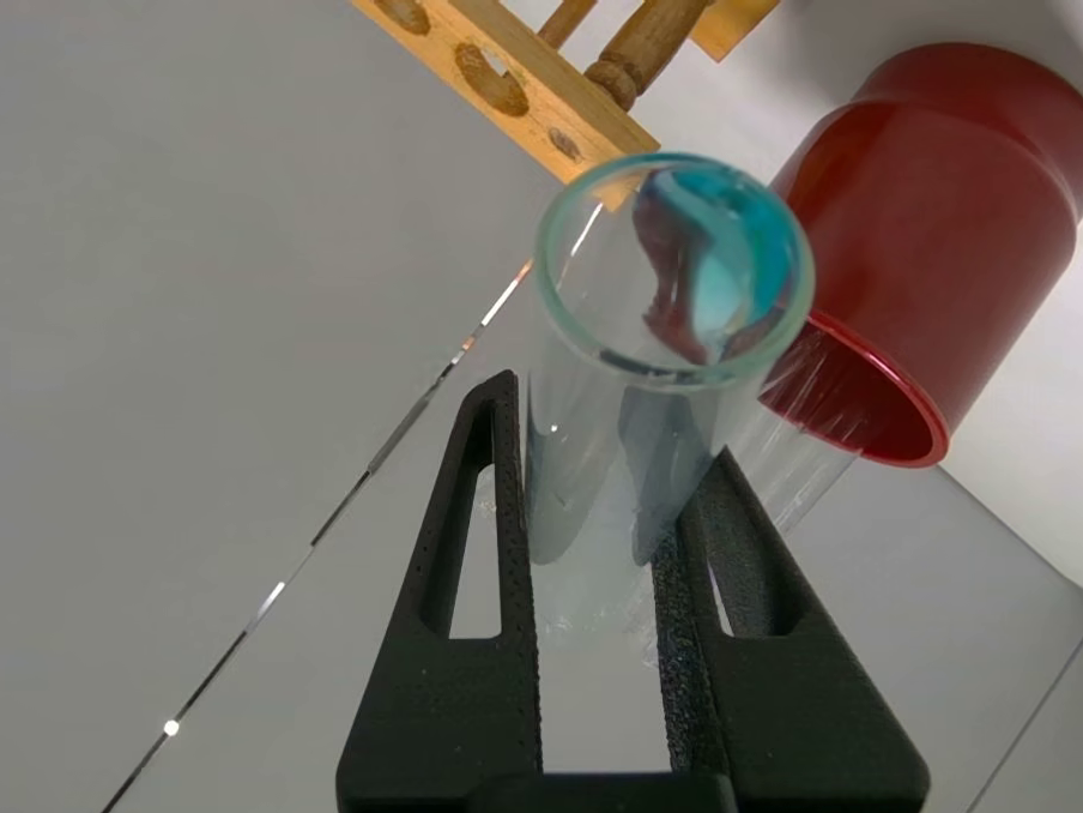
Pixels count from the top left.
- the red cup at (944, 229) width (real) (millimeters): 74
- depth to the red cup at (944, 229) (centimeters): 18.3
